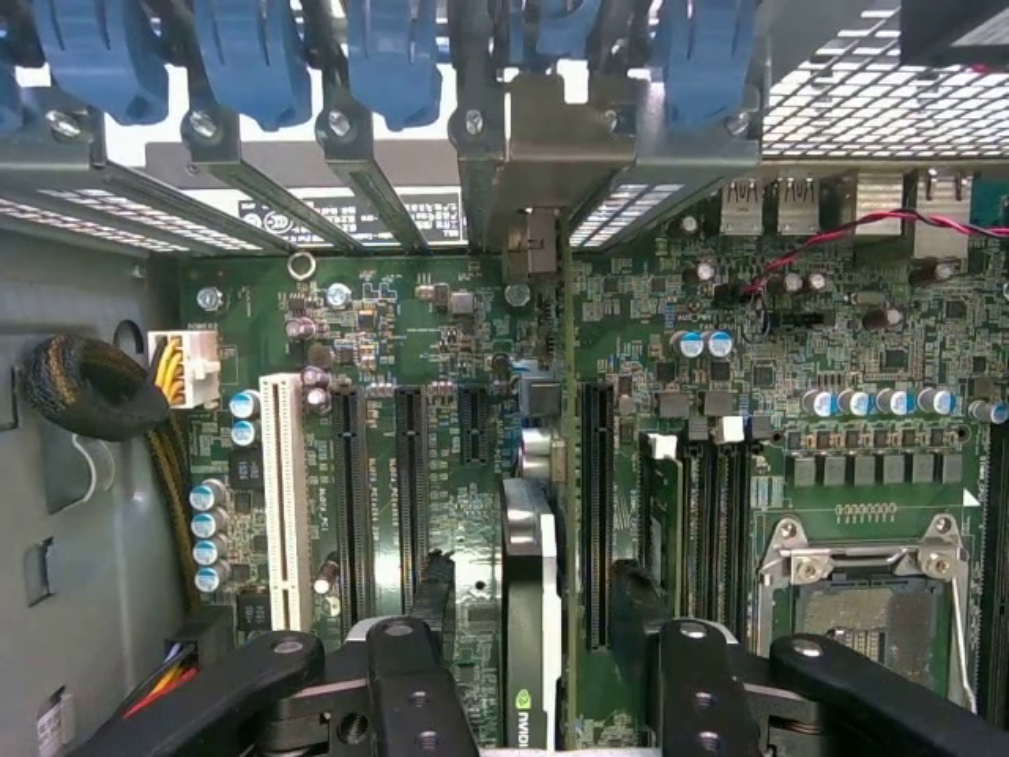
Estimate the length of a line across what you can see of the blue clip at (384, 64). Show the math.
True size ≈ 1.1 cm
Edge pixels: (348, 66), (435, 62)
Apparent size = sqrt((435 - 348)^2 + (66 - 62)^2) = 87 px
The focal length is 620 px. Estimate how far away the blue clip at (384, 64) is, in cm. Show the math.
Depth = focal length * true size / apparent size = 620 * 1.1 / 87 = 7.8 cm
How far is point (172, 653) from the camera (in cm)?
18.5
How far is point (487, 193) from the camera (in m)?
0.116
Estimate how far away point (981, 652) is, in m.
0.221
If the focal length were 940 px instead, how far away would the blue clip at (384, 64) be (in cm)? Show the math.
Depth = focal length * true size / apparent size = 940 * 1.1 / 87 = 11.9 cm
